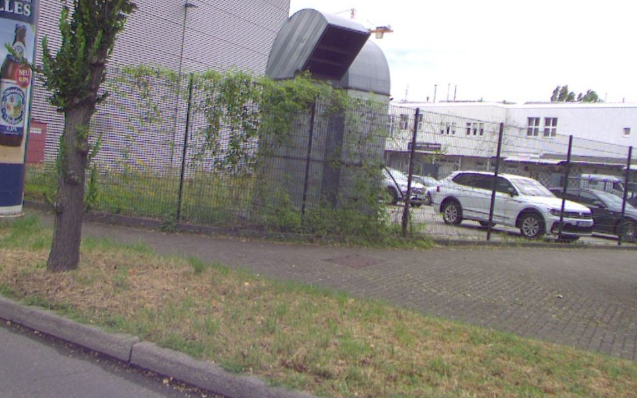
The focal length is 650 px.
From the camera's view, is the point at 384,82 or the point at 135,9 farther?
the point at 384,82

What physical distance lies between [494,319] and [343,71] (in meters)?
6.77

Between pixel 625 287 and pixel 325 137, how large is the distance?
565cm

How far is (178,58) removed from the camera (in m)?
23.1

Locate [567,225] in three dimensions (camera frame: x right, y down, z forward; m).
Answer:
(6.01, 0.60, 16.41)

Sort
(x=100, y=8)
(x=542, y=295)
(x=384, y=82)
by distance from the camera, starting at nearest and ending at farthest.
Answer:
1. (x=100, y=8)
2. (x=542, y=295)
3. (x=384, y=82)

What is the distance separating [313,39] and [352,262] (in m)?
4.39

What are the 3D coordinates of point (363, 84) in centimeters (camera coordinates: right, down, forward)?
(93, -234, 1390)

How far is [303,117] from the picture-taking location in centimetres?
1171

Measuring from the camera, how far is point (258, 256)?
997 centimetres

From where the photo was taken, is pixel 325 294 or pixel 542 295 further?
pixel 542 295

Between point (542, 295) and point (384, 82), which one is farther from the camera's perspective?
point (384, 82)

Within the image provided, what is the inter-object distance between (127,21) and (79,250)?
7.34ft

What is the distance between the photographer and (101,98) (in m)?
6.37

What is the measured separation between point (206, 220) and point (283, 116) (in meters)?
2.30

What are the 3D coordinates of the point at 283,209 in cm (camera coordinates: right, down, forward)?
(-65, 19, 1175)

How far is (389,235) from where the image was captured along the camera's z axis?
13.2 meters

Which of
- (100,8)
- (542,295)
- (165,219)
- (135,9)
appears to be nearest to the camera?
(100,8)

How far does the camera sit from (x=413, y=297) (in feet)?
27.4

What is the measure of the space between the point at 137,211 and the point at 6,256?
4.85m

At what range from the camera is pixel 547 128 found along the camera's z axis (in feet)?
248

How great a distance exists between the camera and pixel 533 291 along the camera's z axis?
9923mm

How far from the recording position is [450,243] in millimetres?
13948
